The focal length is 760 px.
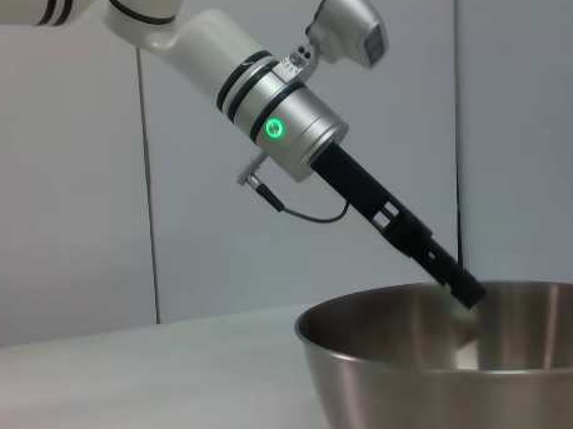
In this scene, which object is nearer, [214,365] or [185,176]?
[214,365]

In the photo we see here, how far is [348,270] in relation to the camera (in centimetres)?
94.4

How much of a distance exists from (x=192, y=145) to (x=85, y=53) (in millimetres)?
147

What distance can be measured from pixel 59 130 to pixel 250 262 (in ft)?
0.847

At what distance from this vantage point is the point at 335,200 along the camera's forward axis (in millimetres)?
927

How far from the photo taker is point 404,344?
53.5 centimetres

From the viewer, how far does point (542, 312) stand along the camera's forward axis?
0.513 metres

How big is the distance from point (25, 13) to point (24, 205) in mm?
361

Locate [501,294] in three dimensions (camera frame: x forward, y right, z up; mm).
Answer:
(528, 151, -56)

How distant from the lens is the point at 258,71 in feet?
1.709

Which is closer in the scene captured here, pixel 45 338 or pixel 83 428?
pixel 83 428

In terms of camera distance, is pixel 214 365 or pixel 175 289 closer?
pixel 214 365

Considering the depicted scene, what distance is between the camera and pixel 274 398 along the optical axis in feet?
1.960

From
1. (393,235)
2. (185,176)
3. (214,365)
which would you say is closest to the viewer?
(393,235)

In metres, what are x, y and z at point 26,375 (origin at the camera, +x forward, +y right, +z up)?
(0.699, -0.233, -0.146)

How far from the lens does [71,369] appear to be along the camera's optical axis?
0.710 m

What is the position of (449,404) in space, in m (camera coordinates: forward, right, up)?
(0.370, 0.080, -0.094)

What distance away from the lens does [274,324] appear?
84.5cm

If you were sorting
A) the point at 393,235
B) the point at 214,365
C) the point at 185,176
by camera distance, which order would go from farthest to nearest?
the point at 185,176
the point at 214,365
the point at 393,235

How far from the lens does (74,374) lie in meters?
0.696

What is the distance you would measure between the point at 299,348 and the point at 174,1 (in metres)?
0.358

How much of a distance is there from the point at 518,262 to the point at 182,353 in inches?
16.27

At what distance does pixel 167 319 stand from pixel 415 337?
0.406 m
